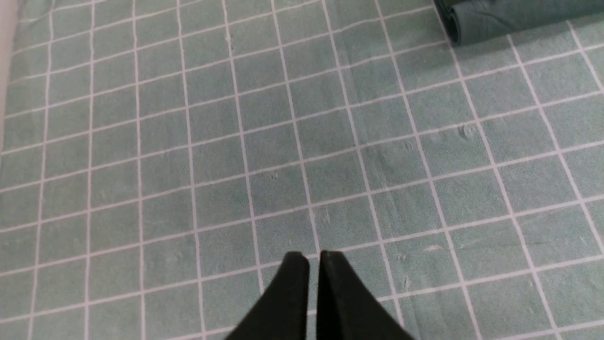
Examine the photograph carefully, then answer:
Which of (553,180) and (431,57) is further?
(431,57)

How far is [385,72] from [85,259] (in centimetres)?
29.7

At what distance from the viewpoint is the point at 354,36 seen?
384 mm

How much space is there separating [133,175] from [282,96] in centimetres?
14.8

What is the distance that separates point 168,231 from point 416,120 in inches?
8.74

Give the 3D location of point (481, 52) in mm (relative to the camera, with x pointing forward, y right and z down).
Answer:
(357, 148, -103)

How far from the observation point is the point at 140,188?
36.9 centimetres

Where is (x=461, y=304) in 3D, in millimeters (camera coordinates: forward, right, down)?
(294, 108, 89)

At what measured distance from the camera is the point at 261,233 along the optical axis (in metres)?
0.34

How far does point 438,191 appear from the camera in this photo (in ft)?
1.06

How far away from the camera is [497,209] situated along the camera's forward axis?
0.31 metres

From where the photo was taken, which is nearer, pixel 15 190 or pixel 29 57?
pixel 15 190

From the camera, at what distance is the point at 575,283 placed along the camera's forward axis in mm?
287

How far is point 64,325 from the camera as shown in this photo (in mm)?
336

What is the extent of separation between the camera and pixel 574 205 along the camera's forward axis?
30.4 centimetres

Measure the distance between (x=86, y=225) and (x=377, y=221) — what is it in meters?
0.24

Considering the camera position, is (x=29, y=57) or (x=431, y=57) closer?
(x=431, y=57)

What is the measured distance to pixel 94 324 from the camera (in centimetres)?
33.3

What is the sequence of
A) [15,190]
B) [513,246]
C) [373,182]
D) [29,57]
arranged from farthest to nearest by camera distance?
[29,57], [15,190], [373,182], [513,246]

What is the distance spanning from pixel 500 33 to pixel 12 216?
1.461 feet

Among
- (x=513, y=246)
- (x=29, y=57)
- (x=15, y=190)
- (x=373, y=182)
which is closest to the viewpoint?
(x=513, y=246)

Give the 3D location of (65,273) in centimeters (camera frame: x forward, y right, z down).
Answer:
(35.2, -19.6, 8.1)

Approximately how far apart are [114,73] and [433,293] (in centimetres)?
35.1
